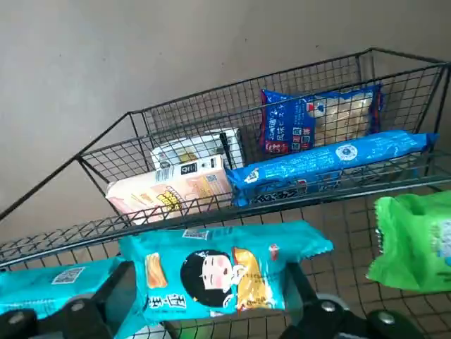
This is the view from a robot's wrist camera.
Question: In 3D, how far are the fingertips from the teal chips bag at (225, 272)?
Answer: About 1.5 cm.

